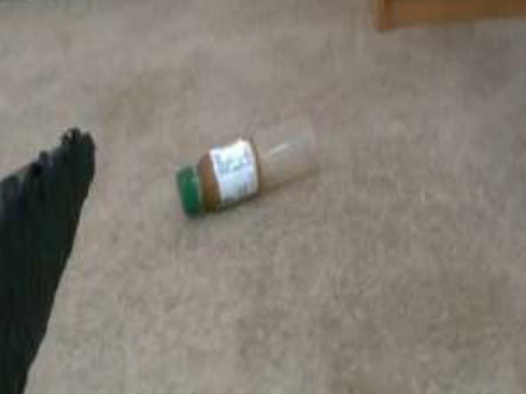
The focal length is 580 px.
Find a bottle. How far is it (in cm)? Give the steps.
Pixel: (250, 167)
Endpoints: (178, 193), (314, 142)
Span in the image = √((314 - 178)² + (193 - 142)²) = 145 px
Actual span ≈ 16.7 cm
Depth = focal length · actual span / span in the image = 580 · 16.7 / 145 = 66.8 cm
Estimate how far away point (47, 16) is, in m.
1.208
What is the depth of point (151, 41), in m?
1.059
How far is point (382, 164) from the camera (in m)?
0.706
